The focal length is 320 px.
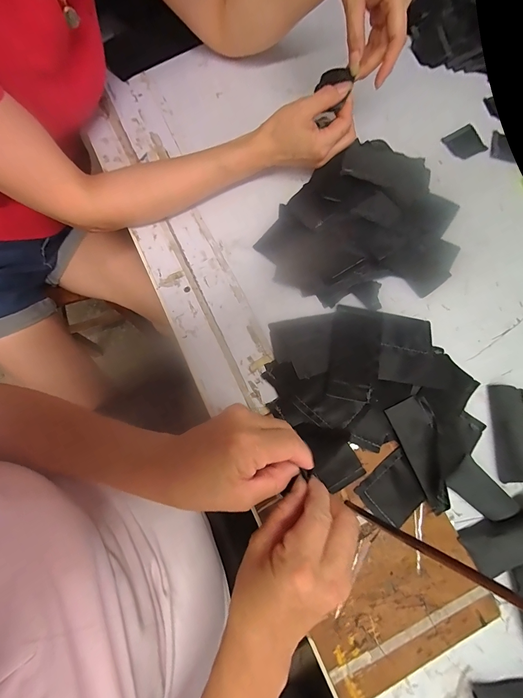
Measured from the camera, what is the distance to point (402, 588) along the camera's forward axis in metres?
0.322

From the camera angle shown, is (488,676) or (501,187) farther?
(501,187)

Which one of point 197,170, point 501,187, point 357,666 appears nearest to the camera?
point 357,666

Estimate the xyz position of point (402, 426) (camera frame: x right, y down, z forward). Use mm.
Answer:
(154, 85, 353)

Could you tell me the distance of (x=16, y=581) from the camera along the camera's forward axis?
17.1 centimetres

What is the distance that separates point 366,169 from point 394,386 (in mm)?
288

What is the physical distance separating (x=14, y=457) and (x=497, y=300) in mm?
536

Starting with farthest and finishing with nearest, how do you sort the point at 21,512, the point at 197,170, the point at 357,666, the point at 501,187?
the point at 501,187, the point at 197,170, the point at 357,666, the point at 21,512

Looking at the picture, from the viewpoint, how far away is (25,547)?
0.184 metres

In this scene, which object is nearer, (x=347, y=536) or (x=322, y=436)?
(x=347, y=536)

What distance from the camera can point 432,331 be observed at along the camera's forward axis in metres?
0.400

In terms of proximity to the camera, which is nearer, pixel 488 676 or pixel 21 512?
pixel 21 512

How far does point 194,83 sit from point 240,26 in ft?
0.329

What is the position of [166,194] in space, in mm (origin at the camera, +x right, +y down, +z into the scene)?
(-116, -188, 393)

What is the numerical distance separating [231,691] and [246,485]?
0.404 ft

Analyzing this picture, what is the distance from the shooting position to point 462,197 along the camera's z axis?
0.454m

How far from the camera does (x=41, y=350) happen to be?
2.316 ft

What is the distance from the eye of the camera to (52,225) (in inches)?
22.18

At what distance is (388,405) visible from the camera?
354mm

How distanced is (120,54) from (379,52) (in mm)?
402

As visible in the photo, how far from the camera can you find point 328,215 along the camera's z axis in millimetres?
408

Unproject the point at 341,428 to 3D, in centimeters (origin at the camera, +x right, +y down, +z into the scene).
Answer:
(8.7, 8.6, 35.0)

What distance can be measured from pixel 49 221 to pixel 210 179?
1.110 feet
